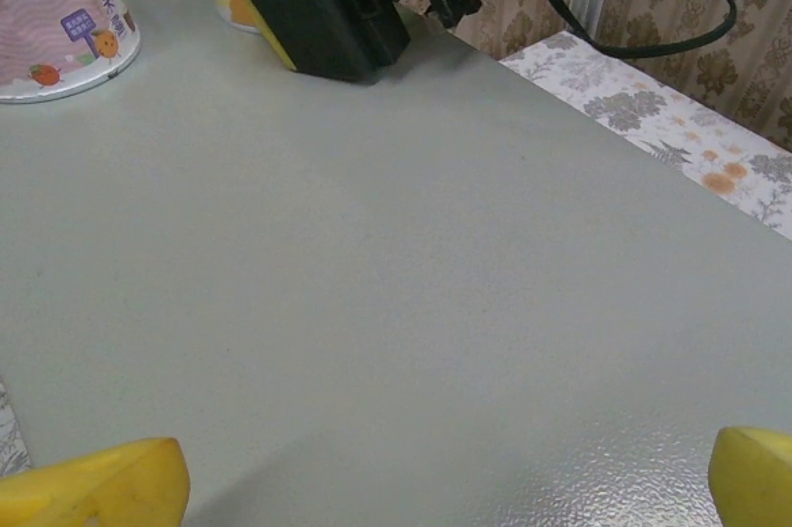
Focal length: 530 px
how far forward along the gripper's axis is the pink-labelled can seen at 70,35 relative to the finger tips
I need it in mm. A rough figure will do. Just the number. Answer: 158
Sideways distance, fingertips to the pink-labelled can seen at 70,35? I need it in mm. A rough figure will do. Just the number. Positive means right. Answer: -149
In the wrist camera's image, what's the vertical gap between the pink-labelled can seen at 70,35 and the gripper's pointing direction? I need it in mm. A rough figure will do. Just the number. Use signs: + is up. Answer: 64
